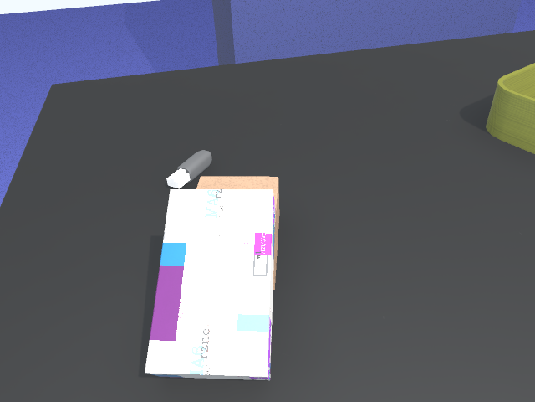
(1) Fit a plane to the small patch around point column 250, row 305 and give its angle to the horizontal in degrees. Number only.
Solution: 29
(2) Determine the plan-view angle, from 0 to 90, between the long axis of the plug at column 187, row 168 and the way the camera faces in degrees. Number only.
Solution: 30
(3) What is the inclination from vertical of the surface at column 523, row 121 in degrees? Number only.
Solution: 0
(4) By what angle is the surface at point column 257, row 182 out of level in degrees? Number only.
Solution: 0
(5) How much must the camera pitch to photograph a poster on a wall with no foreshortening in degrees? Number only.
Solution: 36
